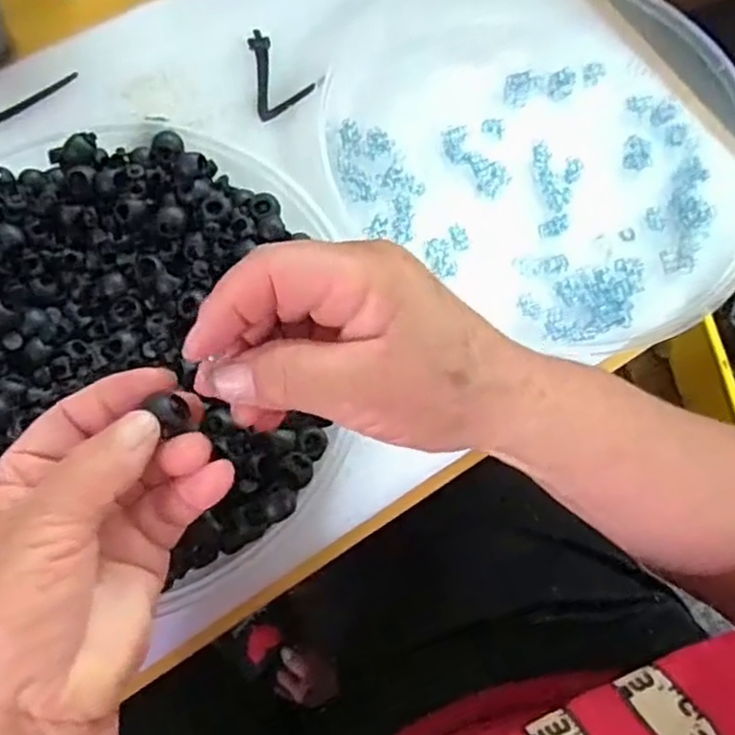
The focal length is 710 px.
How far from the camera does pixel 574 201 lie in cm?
39.5

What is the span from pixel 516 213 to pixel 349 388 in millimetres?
214

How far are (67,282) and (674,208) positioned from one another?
0.33 meters

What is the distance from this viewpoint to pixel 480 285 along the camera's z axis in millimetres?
375

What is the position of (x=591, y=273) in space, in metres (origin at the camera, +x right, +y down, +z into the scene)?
(0.120, -0.052, 0.383)

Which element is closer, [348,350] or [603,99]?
[348,350]

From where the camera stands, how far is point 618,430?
0.849 ft

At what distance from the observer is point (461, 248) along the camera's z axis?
0.38 metres

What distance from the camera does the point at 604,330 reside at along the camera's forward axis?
0.37m

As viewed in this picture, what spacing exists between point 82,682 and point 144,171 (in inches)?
9.00

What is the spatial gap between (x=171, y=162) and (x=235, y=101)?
0.08 m

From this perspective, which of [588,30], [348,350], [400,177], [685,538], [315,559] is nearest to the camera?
[348,350]

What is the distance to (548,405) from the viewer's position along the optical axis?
24.0cm

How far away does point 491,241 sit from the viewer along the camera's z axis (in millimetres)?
385

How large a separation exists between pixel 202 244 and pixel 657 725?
25.9 cm

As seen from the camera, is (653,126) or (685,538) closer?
(685,538)

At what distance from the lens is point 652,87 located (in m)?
0.43

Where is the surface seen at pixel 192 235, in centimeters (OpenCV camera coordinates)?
(-8.4, -6.4, 33.4)

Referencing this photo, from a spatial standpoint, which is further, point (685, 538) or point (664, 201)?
point (664, 201)

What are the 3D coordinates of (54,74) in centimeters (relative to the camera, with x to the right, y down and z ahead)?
(-18.4, -17.3, 40.2)

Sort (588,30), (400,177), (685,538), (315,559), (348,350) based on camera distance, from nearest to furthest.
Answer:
(348,350) < (685,538) < (315,559) < (400,177) < (588,30)

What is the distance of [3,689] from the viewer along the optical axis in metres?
0.21

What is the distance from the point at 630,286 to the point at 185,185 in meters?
0.24
